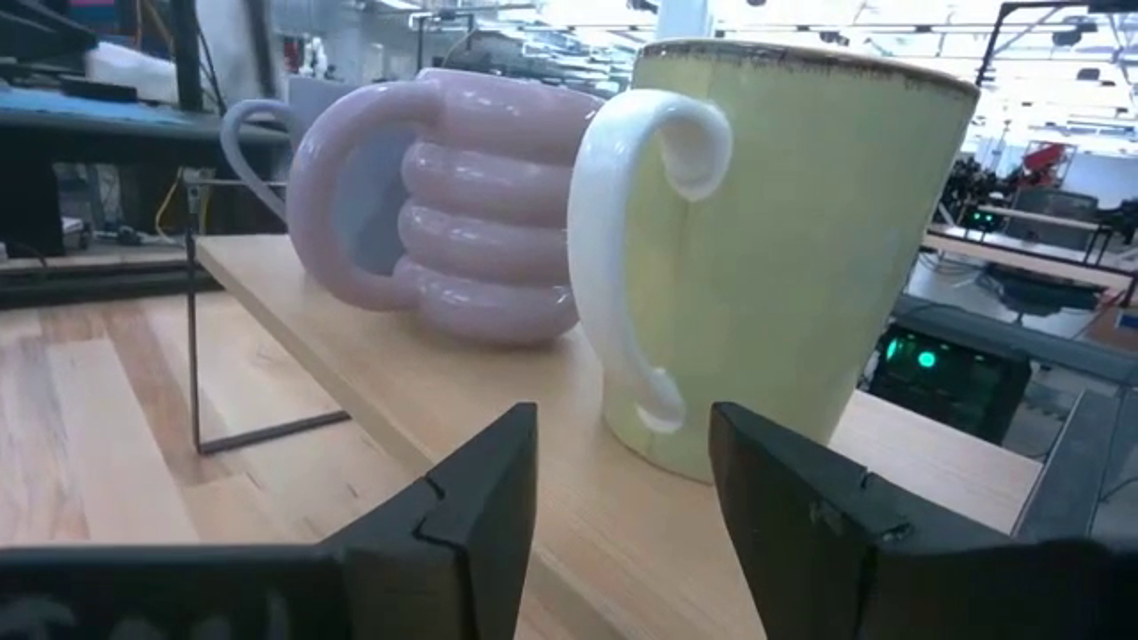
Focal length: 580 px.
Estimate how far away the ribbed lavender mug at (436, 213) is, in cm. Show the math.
Real span: about 9.5 cm
Edge pixels: (424, 320), (453, 71)
Span in the image = sqrt((453 - 424)^2 + (320 - 71)^2) = 251 px
Distance from the camera = focal length * real span / span in the image = 580 * 9.5 / 251 = 22.0 cm
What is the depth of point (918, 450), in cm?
22.1
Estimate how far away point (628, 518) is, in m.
0.154
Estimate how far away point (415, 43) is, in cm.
443.3
